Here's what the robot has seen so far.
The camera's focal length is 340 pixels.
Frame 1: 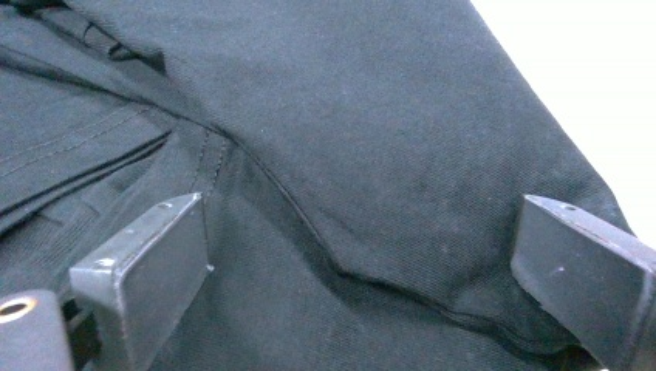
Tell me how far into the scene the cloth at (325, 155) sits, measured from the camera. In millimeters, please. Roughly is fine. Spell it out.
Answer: One hundred fourteen millimetres.
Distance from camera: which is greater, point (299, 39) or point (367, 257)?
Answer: Point (299, 39).
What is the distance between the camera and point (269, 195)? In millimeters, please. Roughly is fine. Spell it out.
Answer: One hundred twenty-nine millimetres.
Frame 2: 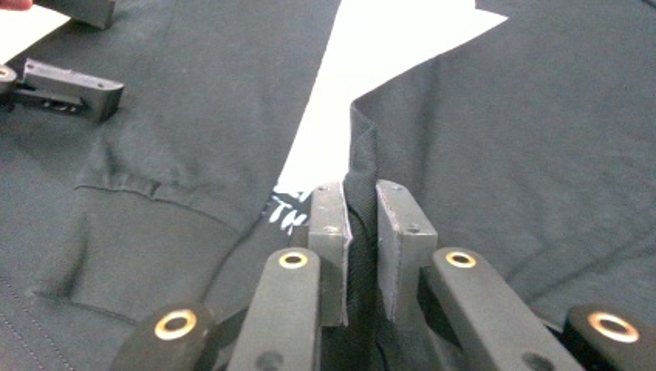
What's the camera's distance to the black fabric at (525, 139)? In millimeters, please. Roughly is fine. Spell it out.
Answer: One hundred sixty-two millimetres.
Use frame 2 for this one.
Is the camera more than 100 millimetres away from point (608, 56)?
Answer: Yep.
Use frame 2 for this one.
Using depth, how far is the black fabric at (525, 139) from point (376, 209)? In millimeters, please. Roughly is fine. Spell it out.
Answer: One hundred two millimetres.
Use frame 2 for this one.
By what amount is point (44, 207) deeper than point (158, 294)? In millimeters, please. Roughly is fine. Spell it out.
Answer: Twenty-five millimetres.
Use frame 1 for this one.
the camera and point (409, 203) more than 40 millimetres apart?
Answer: Yep.
